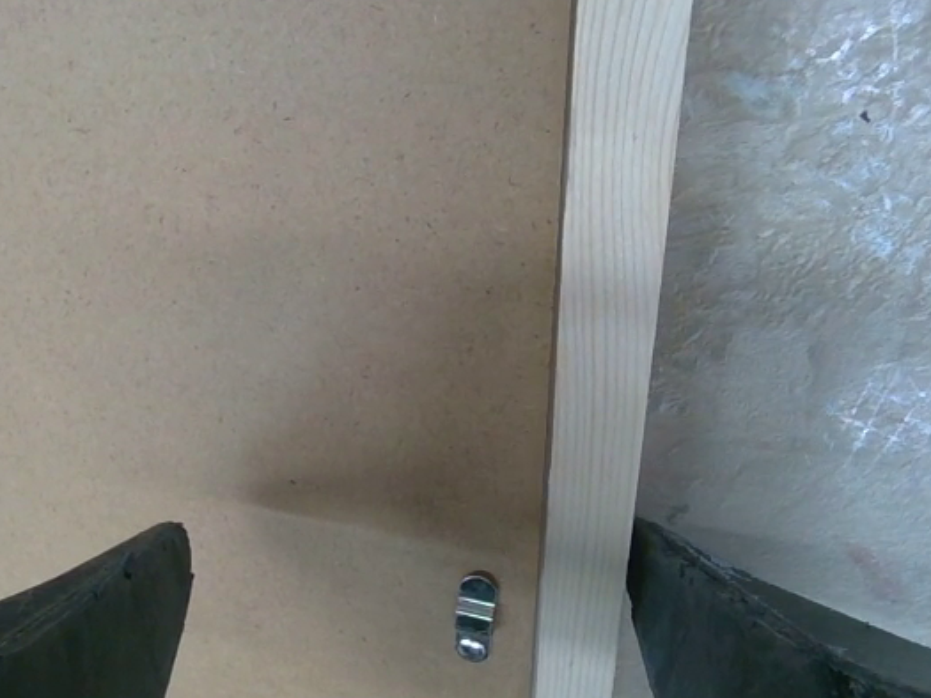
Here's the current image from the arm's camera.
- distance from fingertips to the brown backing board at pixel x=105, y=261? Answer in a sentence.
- The separation between the fingertips and the brown backing board at pixel x=105, y=261 measures 3.2 inches.
